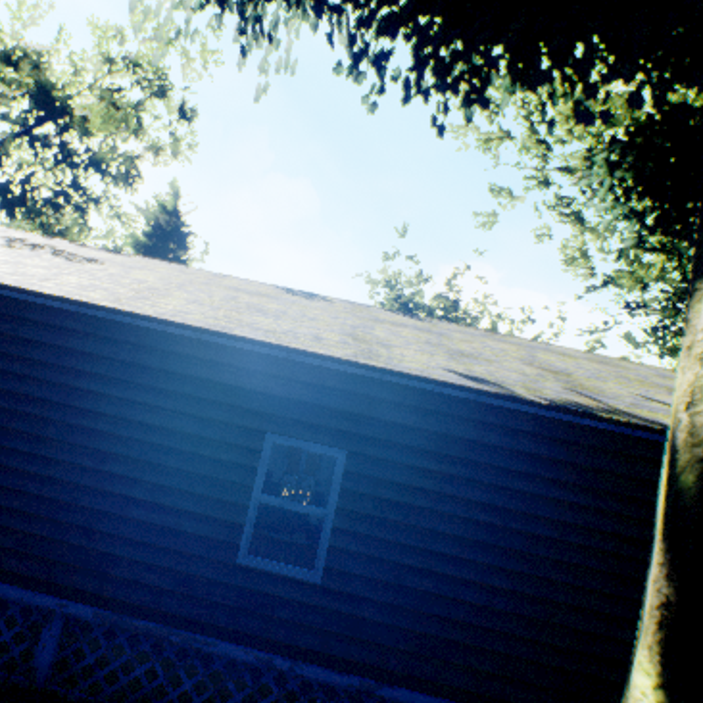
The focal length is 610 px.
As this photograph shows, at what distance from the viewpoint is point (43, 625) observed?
7269mm

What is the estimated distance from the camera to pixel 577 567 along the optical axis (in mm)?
7802

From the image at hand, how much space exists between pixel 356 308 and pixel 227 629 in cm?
668

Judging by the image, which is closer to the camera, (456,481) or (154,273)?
(456,481)

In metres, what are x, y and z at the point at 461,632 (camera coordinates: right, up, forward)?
(1.24, -3.28, 7.57)

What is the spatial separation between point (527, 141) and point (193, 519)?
97.0 ft

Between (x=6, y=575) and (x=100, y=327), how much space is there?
323 centimetres

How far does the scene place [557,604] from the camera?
772 cm

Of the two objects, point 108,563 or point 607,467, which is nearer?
point 108,563

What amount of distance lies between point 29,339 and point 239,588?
417 cm

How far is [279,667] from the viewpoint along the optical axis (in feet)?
23.7

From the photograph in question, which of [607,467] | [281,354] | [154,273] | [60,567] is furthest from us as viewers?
[154,273]

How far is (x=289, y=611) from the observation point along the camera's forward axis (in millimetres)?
7444

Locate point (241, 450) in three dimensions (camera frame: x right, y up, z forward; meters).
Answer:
(-1.42, -1.23, 7.69)

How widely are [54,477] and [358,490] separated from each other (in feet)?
12.5

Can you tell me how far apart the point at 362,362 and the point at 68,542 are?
429 centimetres

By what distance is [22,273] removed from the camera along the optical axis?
7.38 meters

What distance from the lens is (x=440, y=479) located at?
7.83 m

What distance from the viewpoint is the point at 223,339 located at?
6.67m

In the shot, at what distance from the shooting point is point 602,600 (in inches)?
306

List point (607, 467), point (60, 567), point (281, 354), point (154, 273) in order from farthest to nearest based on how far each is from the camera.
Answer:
point (154, 273) → point (607, 467) → point (60, 567) → point (281, 354)

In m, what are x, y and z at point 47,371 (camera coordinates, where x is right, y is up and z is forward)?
(-3.99, -0.26, 7.64)

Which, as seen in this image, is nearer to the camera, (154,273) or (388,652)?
(388,652)
